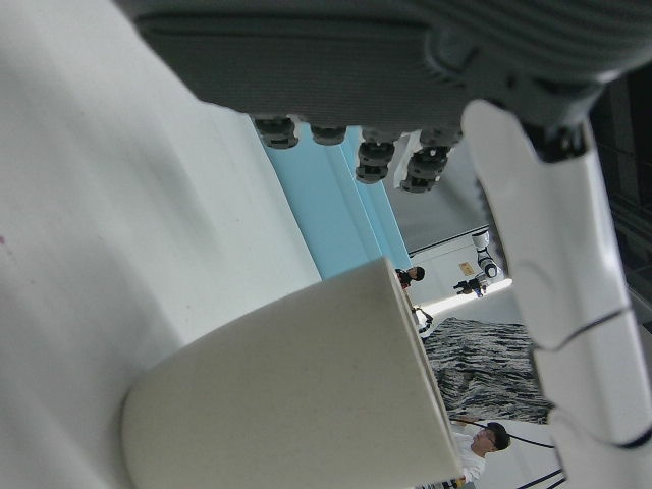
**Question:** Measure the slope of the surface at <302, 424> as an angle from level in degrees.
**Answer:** 86 deg

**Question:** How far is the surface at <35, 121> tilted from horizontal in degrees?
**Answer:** 0 deg

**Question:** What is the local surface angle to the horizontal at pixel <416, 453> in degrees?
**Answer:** 87 deg

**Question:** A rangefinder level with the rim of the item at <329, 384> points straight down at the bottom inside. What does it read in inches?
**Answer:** 3.9 inches

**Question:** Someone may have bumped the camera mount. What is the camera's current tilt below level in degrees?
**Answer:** 8 deg

